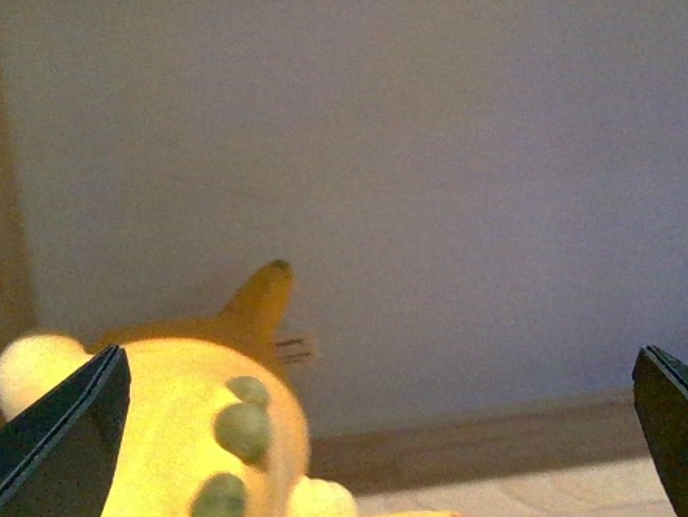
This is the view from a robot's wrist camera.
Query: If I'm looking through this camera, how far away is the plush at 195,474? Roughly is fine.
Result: 21 cm
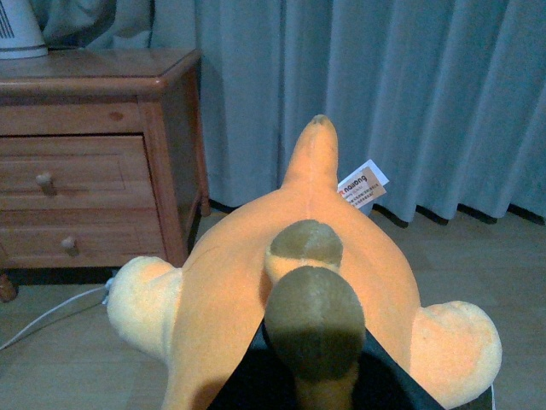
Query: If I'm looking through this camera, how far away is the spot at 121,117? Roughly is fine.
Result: 58 cm
